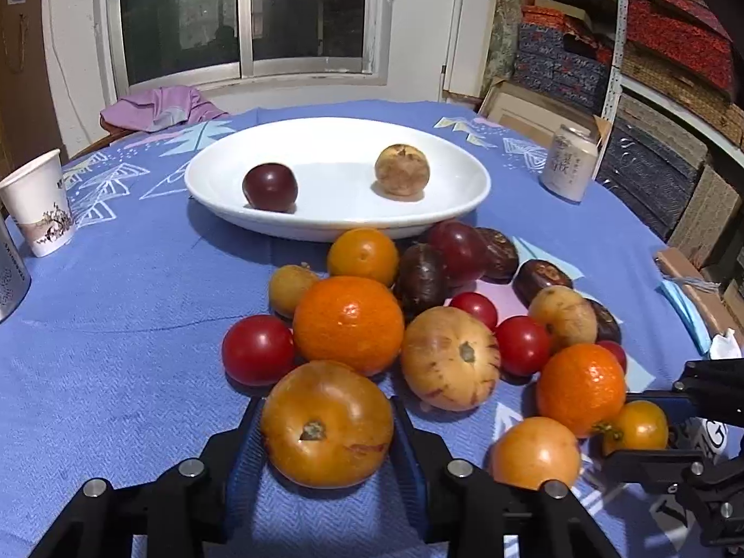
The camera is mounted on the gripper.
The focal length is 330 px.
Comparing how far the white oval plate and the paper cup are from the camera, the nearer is the paper cup.
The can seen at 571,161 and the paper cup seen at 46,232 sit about 56 cm from each other.
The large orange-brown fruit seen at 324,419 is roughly 4 cm across.
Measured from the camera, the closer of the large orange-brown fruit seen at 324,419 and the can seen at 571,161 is the large orange-brown fruit.
